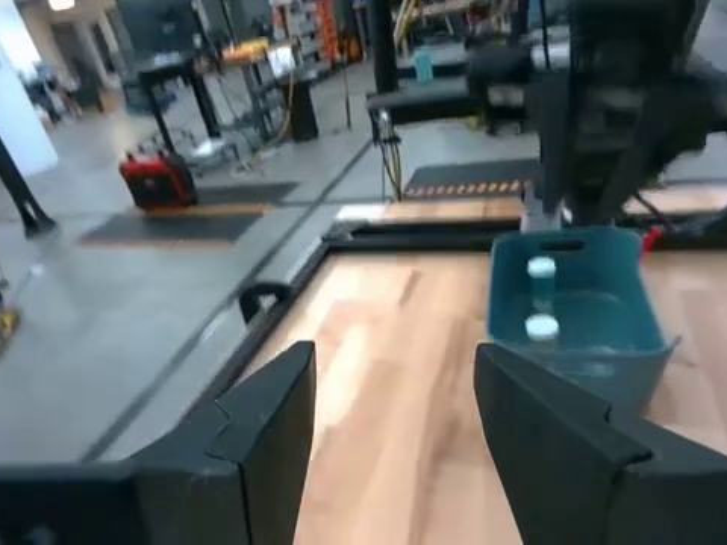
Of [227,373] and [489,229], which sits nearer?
[227,373]

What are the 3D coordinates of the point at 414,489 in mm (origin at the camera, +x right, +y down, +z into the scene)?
(41, 175, 393)

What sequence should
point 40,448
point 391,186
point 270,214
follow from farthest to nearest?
point 270,214 → point 40,448 → point 391,186

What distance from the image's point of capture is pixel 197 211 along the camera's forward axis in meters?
3.65

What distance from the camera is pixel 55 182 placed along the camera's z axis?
499.8 centimetres

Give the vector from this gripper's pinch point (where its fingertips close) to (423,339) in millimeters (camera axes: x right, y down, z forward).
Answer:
(60, 56, 446)

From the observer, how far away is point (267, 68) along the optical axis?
4.69m

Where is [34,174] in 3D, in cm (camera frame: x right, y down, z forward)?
(-352.2, -104.4, 513.4)

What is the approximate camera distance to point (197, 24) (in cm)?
407.9

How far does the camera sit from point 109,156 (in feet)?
16.81

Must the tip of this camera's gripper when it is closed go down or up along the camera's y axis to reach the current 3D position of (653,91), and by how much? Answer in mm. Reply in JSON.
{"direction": "up", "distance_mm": 124}

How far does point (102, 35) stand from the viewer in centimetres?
517.4

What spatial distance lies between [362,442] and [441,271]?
0.30m

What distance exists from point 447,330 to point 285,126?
4.43m

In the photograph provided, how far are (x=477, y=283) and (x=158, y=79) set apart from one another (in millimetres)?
4148

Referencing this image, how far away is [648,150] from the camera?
0.915 feet

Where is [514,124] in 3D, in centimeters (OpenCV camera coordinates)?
(11.1, -10.9, 36.4)

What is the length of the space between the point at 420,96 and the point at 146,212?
3.38 meters

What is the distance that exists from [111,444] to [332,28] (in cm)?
476.0

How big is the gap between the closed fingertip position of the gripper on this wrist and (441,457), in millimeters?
340

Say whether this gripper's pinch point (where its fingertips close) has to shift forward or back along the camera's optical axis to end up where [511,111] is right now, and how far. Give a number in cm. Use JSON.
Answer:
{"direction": "forward", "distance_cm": 24.3}

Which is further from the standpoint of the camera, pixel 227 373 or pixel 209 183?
pixel 209 183

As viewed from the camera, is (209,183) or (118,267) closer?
(118,267)

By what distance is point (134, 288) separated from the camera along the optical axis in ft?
8.99

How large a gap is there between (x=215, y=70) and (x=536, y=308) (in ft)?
14.60

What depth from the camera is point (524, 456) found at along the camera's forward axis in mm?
82

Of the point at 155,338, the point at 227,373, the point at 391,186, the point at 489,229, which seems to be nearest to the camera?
the point at 227,373
